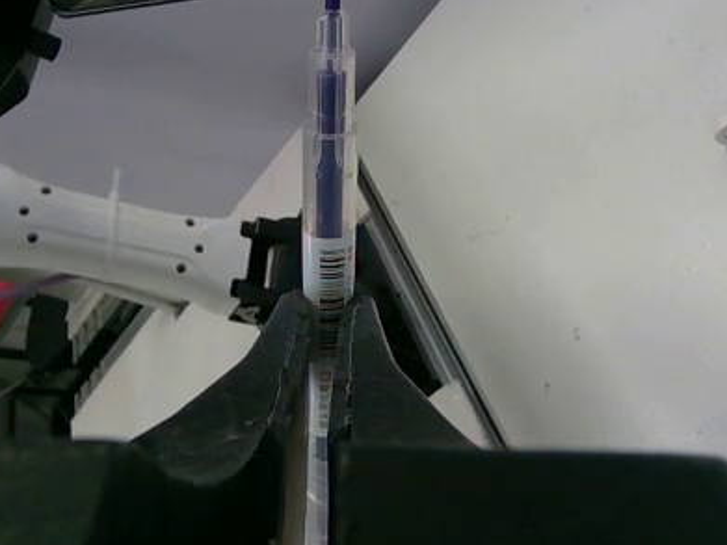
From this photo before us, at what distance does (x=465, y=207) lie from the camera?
0.611m

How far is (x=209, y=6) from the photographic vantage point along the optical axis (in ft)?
2.315

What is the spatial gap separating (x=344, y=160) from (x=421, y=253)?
516mm

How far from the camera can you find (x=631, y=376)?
1.498 feet

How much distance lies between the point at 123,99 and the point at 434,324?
408 millimetres

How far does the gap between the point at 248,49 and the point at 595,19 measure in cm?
35.8

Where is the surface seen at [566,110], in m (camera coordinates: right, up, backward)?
(0.157, 0.126, -0.559)

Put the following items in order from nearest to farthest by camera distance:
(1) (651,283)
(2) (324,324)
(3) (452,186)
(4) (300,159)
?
(2) (324,324) → (1) (651,283) → (3) (452,186) → (4) (300,159)

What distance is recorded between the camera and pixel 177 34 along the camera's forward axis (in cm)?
71.5

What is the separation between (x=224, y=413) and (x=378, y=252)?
1.883ft

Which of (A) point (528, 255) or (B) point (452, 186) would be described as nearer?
(A) point (528, 255)

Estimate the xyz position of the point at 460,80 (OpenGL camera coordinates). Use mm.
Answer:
(89, 177, -664)

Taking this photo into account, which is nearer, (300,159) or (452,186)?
(452,186)

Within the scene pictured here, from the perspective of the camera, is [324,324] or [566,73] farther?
[566,73]

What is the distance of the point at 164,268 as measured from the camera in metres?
0.514

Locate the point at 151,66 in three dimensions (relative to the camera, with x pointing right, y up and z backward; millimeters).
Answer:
(-217, 212, -732)

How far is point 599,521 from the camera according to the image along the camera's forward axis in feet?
0.110

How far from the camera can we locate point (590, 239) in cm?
50.9

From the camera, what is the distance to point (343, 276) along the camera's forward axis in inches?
5.34

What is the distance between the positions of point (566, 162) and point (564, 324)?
0.410 feet

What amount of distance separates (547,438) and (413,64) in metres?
0.404

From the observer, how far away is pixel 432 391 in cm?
56.9

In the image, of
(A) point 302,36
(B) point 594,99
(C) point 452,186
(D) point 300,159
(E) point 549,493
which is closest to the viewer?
(E) point 549,493
